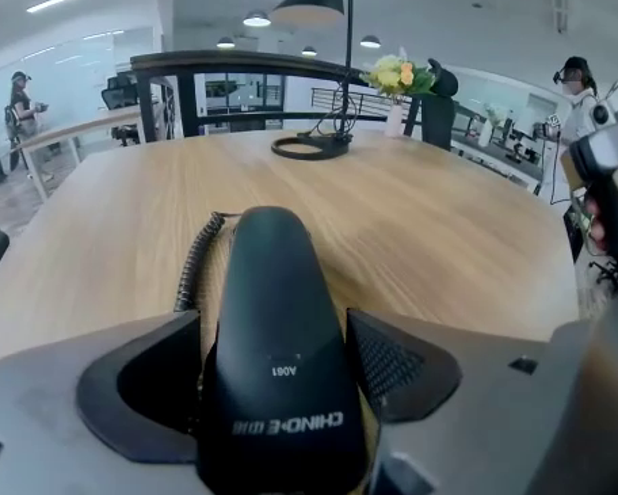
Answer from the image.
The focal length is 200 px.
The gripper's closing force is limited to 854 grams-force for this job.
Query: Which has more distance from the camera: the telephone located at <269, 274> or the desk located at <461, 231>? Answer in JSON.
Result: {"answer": "desk"}
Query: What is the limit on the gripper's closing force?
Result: The gripper's closing force is limited to 854 grams-force.
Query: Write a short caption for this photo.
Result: A gripper holds a black telephone handset over a wooden table in a bright office.
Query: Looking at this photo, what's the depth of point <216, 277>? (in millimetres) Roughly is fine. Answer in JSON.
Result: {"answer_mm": 156}
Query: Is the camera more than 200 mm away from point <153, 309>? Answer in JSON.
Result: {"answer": false}
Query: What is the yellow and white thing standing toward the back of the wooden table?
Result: A bunch of flowers in a vase
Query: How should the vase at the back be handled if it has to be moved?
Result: Grip it gently and keep it upright
